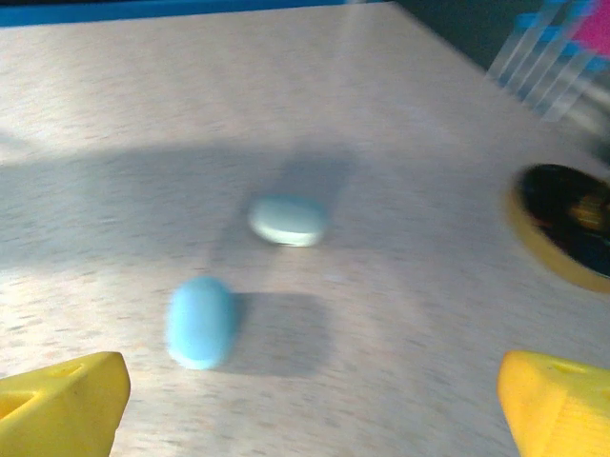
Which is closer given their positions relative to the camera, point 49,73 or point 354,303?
point 354,303

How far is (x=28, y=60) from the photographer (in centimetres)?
40.9

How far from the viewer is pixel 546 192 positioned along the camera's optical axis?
15.12 inches

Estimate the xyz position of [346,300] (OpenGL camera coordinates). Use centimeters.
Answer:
(3.1, -5.3, -29.3)

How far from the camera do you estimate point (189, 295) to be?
0.244 metres

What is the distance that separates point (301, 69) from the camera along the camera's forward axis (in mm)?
490

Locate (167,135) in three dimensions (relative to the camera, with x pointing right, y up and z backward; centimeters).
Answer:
(-13.9, 9.7, -37.2)

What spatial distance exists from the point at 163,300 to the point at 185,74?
0.296 meters

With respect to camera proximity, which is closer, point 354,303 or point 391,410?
point 391,410

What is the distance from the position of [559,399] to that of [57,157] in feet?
1.278

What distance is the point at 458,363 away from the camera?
27.6cm

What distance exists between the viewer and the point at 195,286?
0.250 meters

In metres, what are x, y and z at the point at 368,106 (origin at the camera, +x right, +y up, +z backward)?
(0.077, 0.157, -0.464)

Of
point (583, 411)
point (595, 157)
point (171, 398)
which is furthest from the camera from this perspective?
point (595, 157)

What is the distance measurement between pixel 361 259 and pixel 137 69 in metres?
0.343

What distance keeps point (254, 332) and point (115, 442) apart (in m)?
0.102

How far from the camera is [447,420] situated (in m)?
0.250

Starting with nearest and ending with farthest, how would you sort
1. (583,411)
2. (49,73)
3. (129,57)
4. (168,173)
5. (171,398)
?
(583,411)
(171,398)
(168,173)
(49,73)
(129,57)

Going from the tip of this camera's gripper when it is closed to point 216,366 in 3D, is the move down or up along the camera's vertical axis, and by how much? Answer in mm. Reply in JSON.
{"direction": "down", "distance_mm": 54}

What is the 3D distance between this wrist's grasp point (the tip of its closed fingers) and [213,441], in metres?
0.165

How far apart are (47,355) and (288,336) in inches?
6.08

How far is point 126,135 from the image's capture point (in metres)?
0.363

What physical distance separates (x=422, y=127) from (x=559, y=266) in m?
0.217

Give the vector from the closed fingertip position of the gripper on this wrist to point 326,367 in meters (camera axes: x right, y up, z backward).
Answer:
(0.012, -0.059, -0.165)

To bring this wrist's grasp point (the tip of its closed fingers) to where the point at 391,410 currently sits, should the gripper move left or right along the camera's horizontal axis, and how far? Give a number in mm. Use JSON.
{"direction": "right", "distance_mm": 55}

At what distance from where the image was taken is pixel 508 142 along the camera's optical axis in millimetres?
468

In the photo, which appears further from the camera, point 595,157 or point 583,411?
point 595,157
